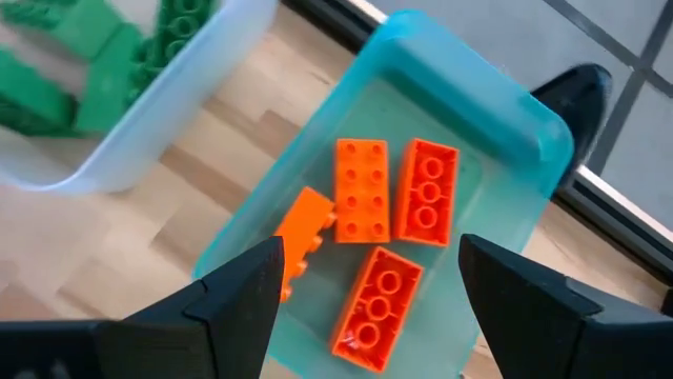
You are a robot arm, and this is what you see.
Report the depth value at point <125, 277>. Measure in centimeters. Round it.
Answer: Looks like 20 centimeters.
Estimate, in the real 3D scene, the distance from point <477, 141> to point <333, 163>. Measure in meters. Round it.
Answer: roughly 0.11 meters
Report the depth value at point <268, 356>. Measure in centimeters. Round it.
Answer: I'd estimate 21 centimeters.
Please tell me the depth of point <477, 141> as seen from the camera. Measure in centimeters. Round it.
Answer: The camera is 25 centimeters from point <477, 141>.
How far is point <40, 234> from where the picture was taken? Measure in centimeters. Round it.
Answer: Approximately 19 centimeters.
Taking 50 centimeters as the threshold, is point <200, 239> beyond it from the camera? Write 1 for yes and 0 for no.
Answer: 0
